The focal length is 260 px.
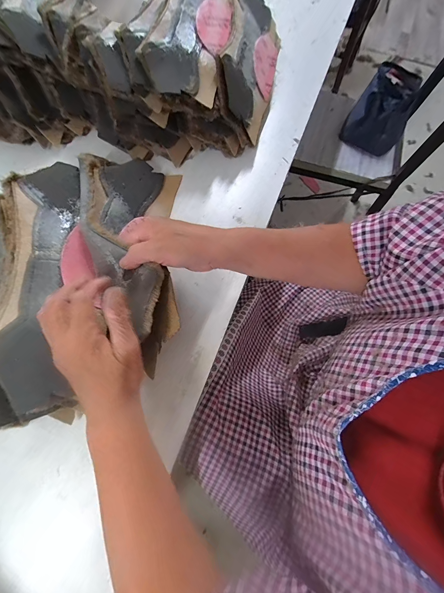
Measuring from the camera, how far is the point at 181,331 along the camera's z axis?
362 millimetres

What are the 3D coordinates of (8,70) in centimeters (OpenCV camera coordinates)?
(-33.8, -35.8, 41.6)

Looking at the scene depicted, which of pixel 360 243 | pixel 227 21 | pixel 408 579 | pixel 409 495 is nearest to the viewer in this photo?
pixel 408 579

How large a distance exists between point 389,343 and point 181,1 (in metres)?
0.575

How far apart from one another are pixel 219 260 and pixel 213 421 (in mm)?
220

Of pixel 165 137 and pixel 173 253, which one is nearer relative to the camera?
pixel 173 253

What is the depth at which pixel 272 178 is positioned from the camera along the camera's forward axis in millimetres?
463

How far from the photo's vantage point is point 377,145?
0.919 m

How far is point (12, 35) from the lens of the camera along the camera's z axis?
386 mm

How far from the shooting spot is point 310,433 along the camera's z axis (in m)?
0.277

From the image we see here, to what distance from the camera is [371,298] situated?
1.020 feet

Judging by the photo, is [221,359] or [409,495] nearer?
[409,495]

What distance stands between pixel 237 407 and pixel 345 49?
1.860 meters

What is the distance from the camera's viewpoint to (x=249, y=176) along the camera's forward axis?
46.0 cm

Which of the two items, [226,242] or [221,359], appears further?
[221,359]

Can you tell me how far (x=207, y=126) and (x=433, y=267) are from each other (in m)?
0.375

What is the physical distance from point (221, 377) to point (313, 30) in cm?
81.3

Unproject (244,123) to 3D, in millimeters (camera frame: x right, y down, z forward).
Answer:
(37, -283, 431)

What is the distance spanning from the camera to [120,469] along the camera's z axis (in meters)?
0.232

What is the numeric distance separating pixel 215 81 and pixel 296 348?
0.489 m

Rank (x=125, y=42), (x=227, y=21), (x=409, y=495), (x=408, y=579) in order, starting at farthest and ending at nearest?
(x=227, y=21), (x=125, y=42), (x=409, y=495), (x=408, y=579)

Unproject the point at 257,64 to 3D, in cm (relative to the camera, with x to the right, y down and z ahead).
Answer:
(6.5, -42.2, 47.9)

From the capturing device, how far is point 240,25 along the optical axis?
0.460m
